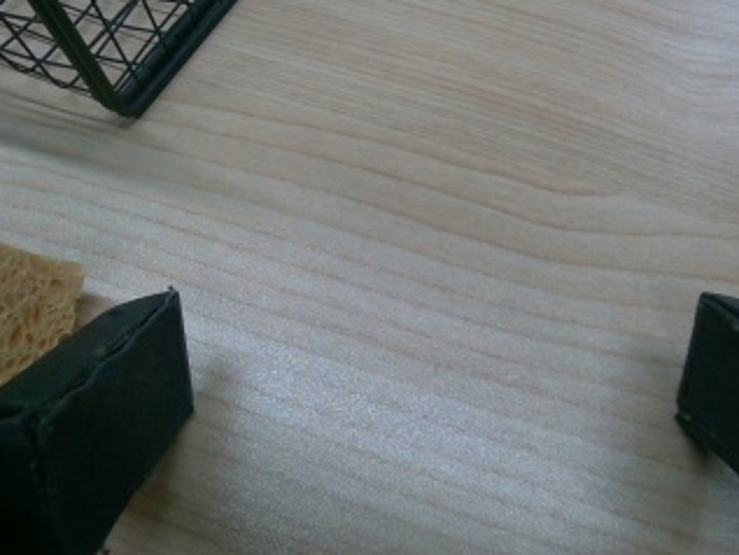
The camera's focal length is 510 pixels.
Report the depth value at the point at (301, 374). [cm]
Around 10.0 centimetres.
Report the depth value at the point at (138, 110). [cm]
Around 13.0 centimetres.
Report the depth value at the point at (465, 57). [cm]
Around 13.7 centimetres.
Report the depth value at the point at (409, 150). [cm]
Around 12.3 centimetres.
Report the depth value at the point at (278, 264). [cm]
Around 11.1 centimetres.
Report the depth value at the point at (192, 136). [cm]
Around 12.8 centimetres.
